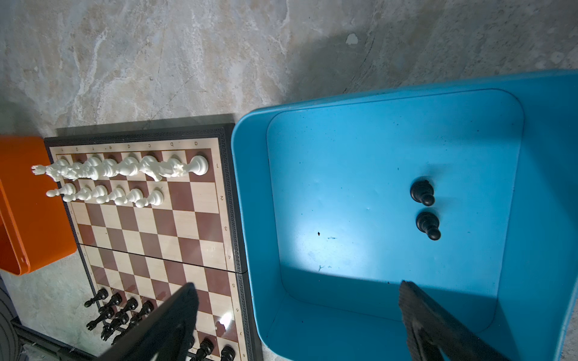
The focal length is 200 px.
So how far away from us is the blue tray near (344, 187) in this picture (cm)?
17.6 centimetres

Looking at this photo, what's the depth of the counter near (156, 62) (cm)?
20.9 centimetres

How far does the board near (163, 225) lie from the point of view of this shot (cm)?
23.8 centimetres

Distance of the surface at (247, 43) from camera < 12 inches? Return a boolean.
True

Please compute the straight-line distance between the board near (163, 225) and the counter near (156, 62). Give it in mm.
166 millimetres

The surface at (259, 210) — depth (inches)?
6.7 inches

